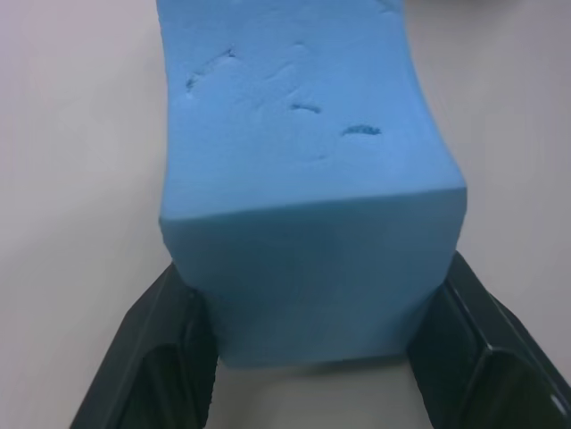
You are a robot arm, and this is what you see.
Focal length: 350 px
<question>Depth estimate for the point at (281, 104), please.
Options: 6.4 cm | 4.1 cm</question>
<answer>6.4 cm</answer>
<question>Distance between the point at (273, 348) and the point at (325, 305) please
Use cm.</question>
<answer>1.9 cm</answer>
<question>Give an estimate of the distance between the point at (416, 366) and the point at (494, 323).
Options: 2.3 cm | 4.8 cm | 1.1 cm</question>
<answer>2.3 cm</answer>
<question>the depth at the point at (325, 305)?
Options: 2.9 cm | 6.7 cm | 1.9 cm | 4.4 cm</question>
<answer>6.7 cm</answer>
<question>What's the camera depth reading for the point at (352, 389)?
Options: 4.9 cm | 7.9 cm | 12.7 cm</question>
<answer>7.9 cm</answer>
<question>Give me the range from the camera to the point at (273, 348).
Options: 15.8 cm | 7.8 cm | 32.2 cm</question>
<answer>7.8 cm</answer>
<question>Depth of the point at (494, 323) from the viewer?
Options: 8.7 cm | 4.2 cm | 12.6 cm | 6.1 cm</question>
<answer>6.1 cm</answer>
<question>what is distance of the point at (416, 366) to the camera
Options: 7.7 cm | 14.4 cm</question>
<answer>7.7 cm</answer>
